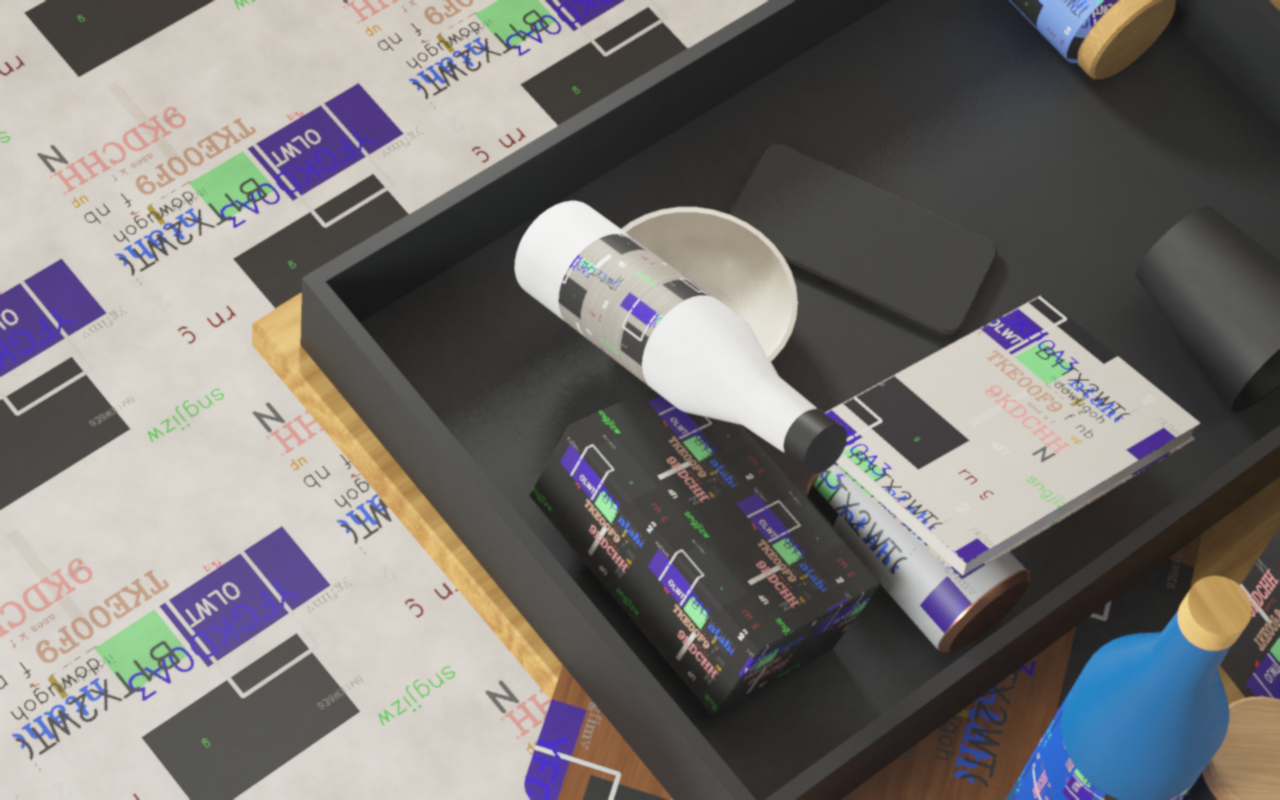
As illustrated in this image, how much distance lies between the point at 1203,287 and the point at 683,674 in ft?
1.27

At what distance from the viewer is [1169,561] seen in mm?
1730

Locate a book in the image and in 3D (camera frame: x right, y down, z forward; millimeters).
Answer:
(1005, 435), at (202, 20, 1660)

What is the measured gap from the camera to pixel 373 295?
5.664 feet

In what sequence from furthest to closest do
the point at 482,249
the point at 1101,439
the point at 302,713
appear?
1. the point at 302,713
2. the point at 482,249
3. the point at 1101,439

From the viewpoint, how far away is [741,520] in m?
1.62

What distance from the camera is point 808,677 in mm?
1667

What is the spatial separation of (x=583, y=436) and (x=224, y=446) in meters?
1.19

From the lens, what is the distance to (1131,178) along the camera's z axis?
6.085ft

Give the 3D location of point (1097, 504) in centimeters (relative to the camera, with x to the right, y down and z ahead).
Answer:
(26.5, 6.1, 174.0)

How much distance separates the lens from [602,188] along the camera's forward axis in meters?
1.81

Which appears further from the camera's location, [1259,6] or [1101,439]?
[1259,6]

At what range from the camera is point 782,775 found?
163.6 cm

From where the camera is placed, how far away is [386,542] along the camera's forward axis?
2725mm

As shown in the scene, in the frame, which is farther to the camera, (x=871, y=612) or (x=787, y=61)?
(x=787, y=61)

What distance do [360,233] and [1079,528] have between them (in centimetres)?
128.2

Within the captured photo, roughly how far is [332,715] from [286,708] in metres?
0.04

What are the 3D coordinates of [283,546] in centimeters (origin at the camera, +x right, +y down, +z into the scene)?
(-32.2, 13.2, 271.1)
